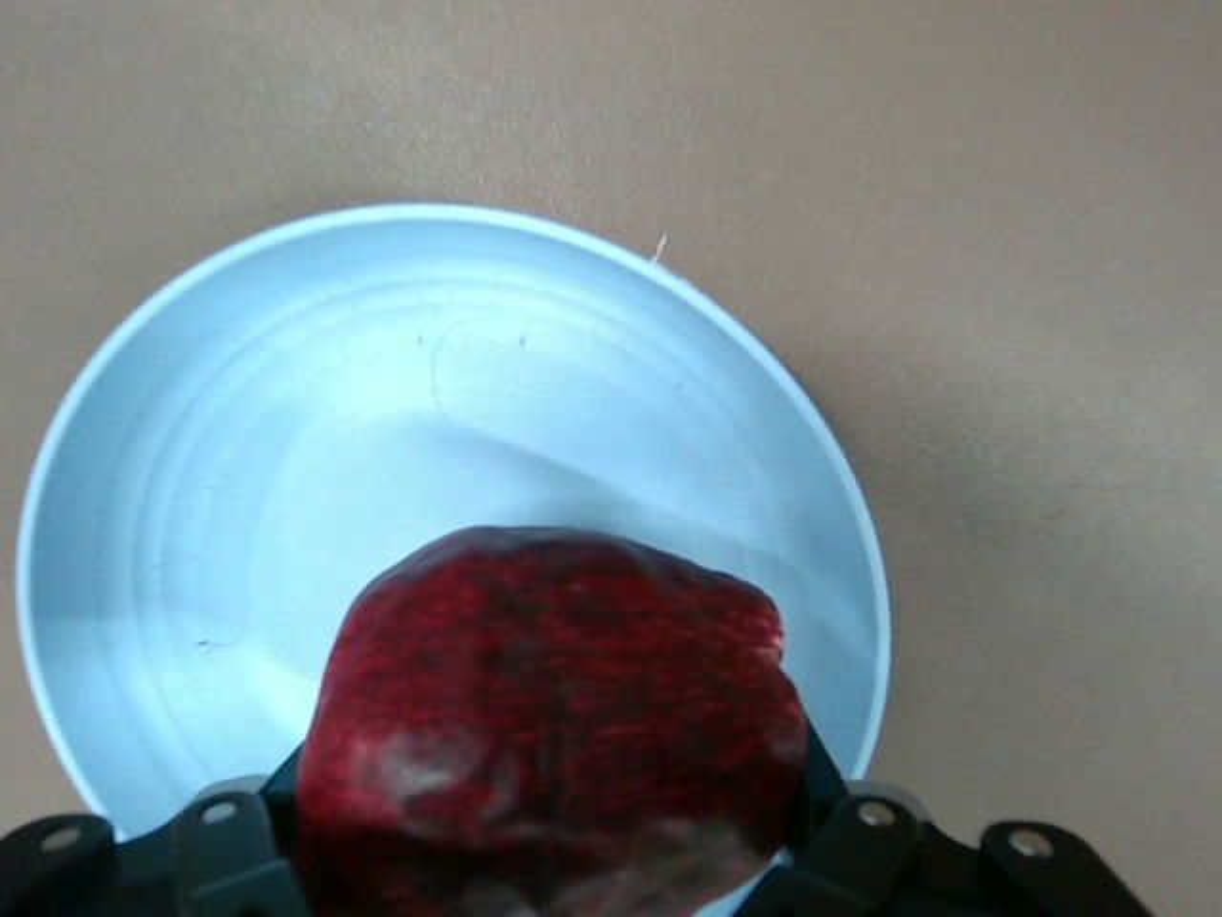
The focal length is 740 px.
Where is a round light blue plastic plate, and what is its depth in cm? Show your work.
Position in the image: (287, 440)
Opposite edges: (19, 541), (852, 472)
Size in pixels = √((852 - 19)² + (541 - 472)²) = 836 px
Real size ≈ 18.3 cm
Distance = focal length × real size / size in pixels = 740 × 18.3 / 836 = 16.2 cm
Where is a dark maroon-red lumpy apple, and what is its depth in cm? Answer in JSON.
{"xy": [556, 736], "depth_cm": 10.9}
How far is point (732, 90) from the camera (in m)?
0.163
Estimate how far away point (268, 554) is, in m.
0.182
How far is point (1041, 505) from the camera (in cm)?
18.2
